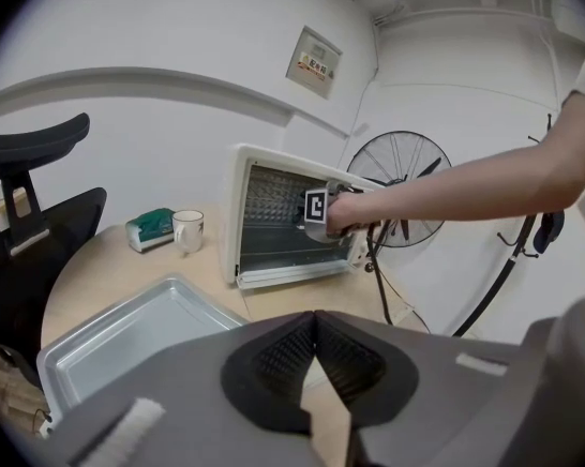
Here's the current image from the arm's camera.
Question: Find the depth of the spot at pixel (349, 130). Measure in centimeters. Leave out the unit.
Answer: 140.1

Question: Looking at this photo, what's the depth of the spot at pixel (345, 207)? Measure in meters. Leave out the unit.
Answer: 0.228

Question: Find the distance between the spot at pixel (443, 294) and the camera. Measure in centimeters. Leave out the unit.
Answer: 89.7

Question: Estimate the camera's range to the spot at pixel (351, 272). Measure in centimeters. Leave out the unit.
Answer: 47.0

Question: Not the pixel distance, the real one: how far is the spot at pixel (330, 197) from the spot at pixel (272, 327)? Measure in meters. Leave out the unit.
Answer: 0.204

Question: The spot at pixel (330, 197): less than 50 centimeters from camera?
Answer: Yep.

